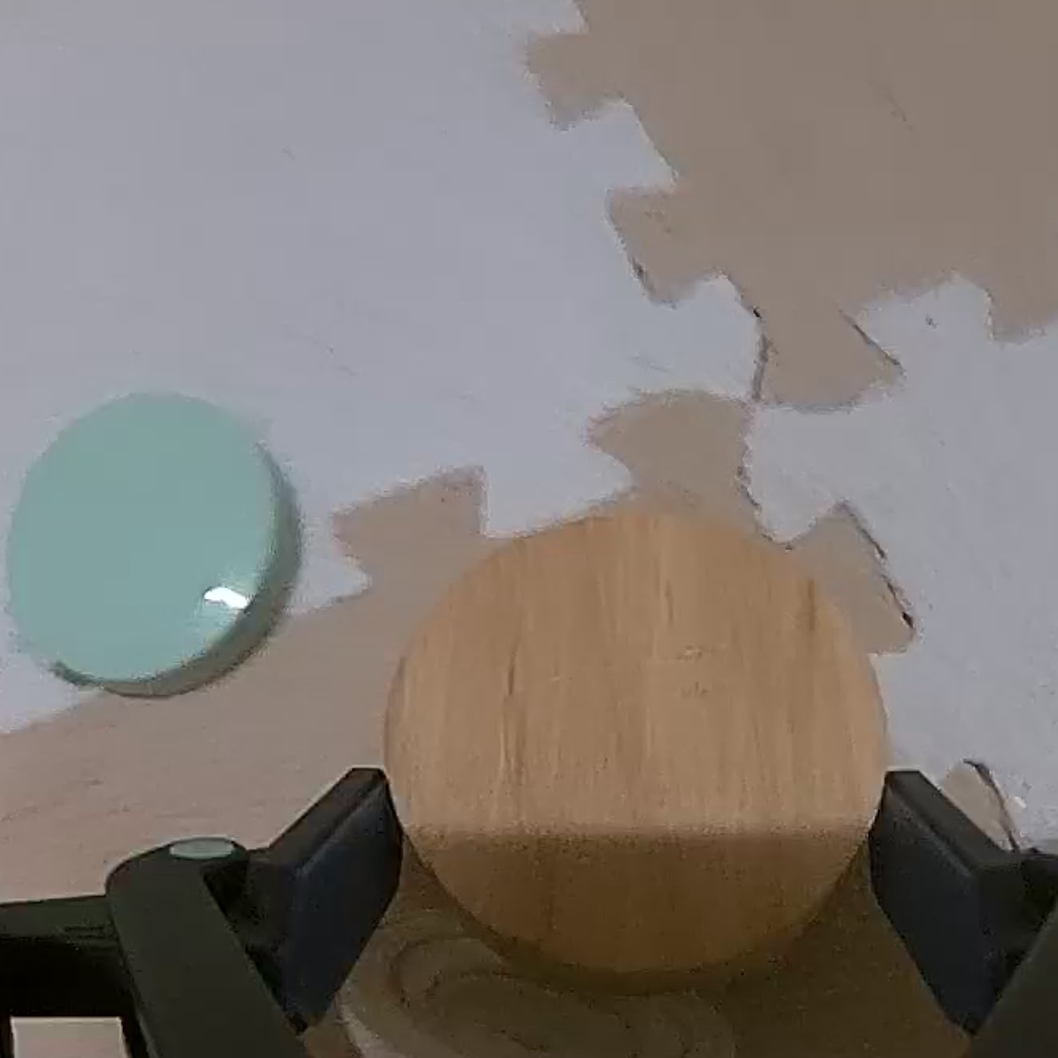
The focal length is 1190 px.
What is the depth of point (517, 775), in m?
0.134
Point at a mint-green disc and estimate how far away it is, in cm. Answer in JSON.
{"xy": [147, 525], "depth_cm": 18.3}
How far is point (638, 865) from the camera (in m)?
0.128
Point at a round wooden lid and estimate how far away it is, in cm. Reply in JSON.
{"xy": [634, 748], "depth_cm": 13.6}
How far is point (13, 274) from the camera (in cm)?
21.8
